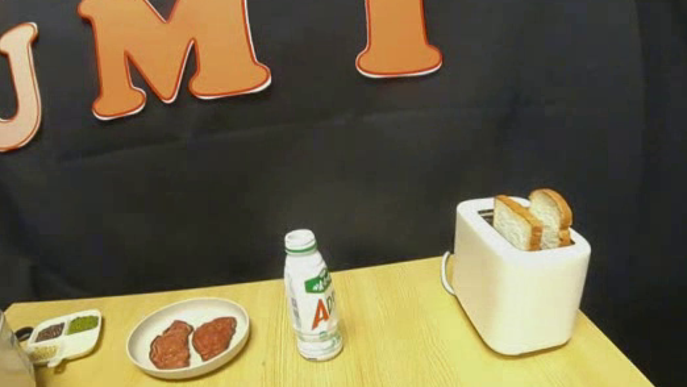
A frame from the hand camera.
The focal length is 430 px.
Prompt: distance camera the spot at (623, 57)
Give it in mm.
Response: 707

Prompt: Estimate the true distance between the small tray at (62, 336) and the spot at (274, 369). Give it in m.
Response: 0.44

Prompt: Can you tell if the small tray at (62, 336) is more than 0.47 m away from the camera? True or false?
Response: True.

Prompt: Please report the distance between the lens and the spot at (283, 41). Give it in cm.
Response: 70

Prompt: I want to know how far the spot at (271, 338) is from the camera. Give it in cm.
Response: 57

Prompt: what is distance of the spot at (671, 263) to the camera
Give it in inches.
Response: 26

